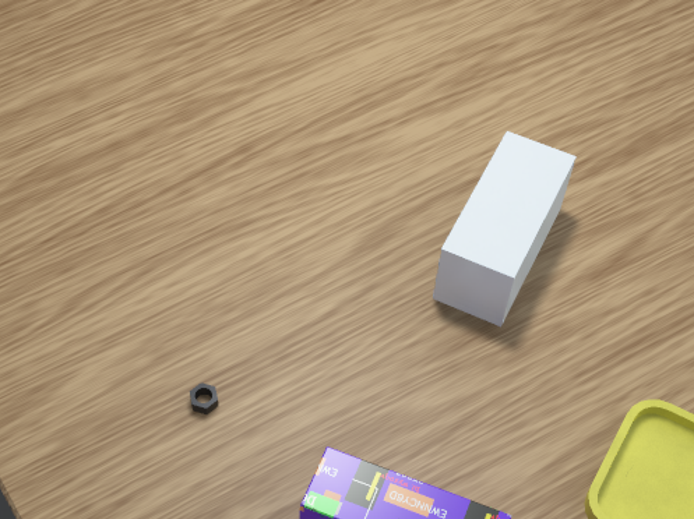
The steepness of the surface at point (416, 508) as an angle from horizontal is 0°.
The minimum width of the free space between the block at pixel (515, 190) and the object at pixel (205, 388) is 155 mm.
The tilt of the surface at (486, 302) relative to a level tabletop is 90°.
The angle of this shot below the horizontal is 54°.
